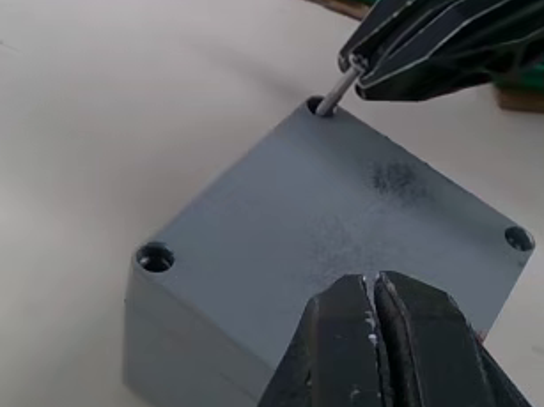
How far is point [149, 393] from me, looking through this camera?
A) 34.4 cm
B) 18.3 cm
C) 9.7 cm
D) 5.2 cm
B)
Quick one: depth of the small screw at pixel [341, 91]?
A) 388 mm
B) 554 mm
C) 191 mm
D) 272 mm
C)
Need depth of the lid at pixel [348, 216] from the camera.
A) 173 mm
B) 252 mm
A)
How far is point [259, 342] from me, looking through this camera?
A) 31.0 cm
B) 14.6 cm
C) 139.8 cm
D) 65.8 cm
B)
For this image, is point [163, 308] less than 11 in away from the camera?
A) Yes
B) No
A)
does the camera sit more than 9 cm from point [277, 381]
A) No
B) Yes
A)
